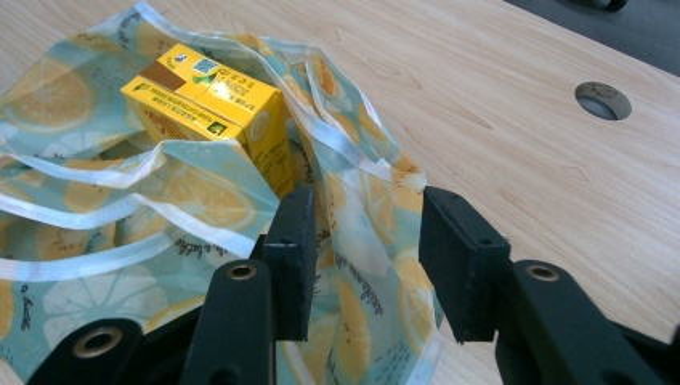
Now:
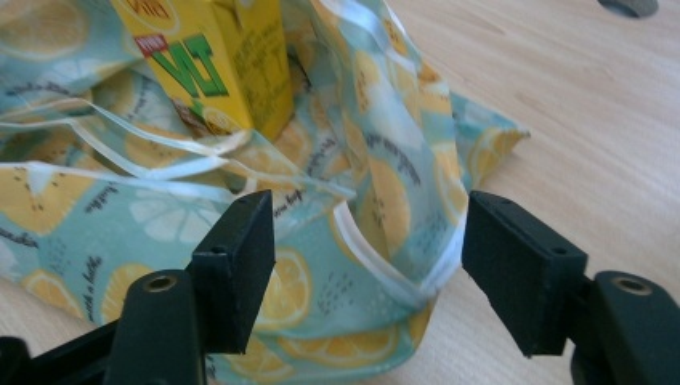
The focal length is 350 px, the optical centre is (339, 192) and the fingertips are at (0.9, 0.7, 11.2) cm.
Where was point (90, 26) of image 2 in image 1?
[98, 100]
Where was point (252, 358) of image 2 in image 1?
out of view
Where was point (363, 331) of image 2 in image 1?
out of view
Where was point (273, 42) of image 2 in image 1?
[278, 155]
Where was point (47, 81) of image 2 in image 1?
[53, 152]
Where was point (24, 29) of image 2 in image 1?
[36, 104]
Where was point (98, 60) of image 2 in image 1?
[102, 132]
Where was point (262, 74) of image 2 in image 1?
[267, 180]
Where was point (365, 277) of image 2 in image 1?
out of view
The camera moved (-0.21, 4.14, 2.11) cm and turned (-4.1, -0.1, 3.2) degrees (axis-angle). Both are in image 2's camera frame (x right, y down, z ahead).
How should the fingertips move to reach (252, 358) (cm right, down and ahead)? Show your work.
Same point in image 1: out of view, so can't triangulate
Depth by eye: about 14.4 cm
Right of the camera = (x - centre x) * depth / focal length = (252 - 339) * 14.4 / 350 = -3.6 cm
Down from the camera = (y - centre y) * depth / focal length = (358 - 192) * 14.4 / 350 = 6.8 cm
Offset = (right, down, depth) - fingertips = (-3.6, 6.8, 14.4) - (0.9, 0.7, 11.2) = (-4.5, 6.1, 3.2) cm
If I closed now, would that point be between the fingertips? no
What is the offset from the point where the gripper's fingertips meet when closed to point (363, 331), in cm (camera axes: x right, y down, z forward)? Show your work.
Same point in image 1: out of view, so can't triangulate
Depth by eye: about 14.2 cm
Right of the camera = (x - centre x) * depth / focal length = (363 - 339) * 14.2 / 350 = 1.0 cm
Down from the camera = (y - centre y) * depth / focal length = (331 - 192) * 14.2 / 350 = 5.6 cm
Offset = (right, down, depth) - fingertips = (1.0, 5.6, 14.2) - (0.9, 0.7, 11.2) = (0.1, 4.9, 3.0) cm
If I closed now, would that point be between the fingertips? no
